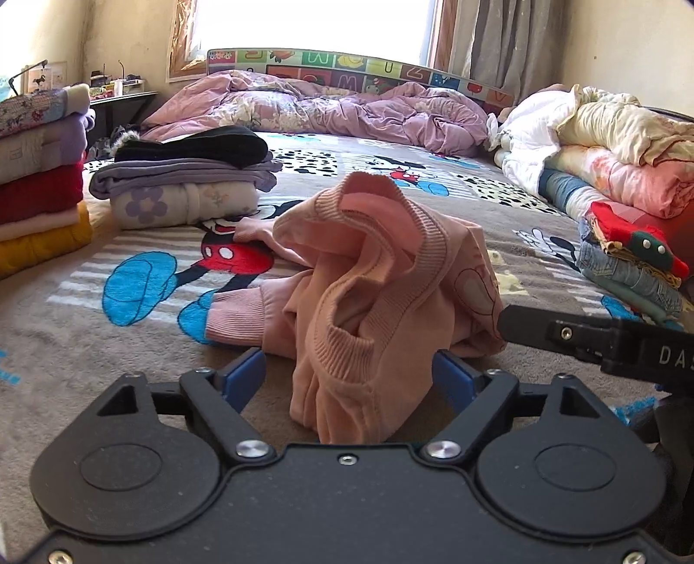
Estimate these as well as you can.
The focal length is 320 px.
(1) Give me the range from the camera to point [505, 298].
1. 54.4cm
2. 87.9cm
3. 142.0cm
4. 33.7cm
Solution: 4. 33.7cm
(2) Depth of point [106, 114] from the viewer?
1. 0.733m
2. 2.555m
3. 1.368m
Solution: 3. 1.368m
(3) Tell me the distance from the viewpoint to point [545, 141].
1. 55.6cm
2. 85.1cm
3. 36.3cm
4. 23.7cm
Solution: 2. 85.1cm
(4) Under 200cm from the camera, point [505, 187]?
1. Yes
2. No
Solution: 1. Yes
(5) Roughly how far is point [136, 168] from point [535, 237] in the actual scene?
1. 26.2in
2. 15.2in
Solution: 1. 26.2in
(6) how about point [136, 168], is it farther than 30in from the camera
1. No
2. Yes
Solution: 1. No
